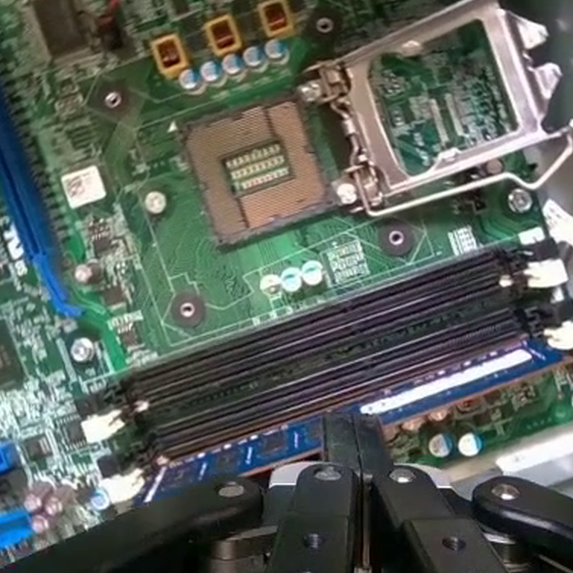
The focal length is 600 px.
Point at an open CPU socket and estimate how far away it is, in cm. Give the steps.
Pixel: (256, 163)
Opposite edges: (238, 111), (276, 228)
Span in the image = √((276 - 238)² + (228 - 111)²) = 123 px
Actual span ≈ 4.1 cm
Depth = focal length × actual span / span in the image = 600 × 4.1 / 123 = 20.0 cm
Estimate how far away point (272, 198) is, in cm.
20.1
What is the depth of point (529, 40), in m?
0.17
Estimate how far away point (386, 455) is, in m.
0.13
